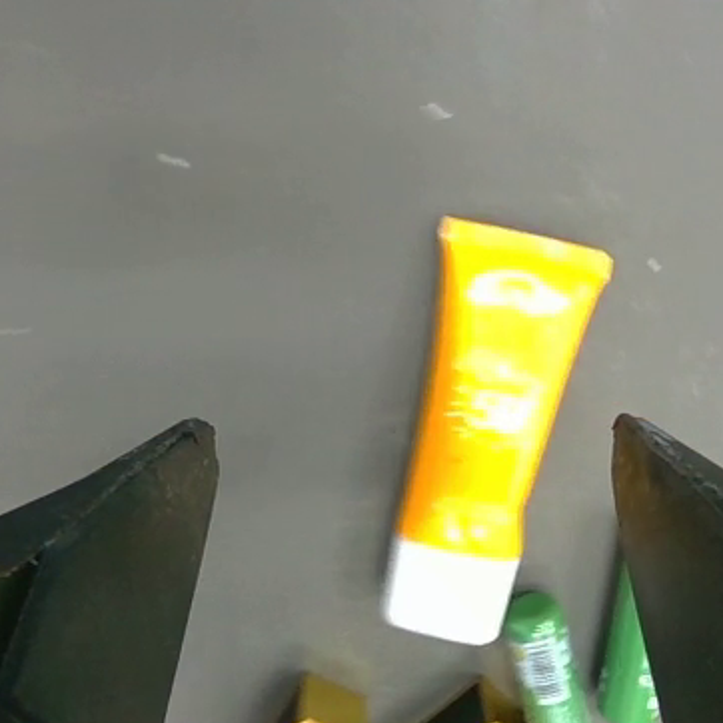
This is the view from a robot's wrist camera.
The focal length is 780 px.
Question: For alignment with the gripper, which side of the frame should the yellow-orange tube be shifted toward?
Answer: left

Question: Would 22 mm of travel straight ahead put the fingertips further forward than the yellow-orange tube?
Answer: no

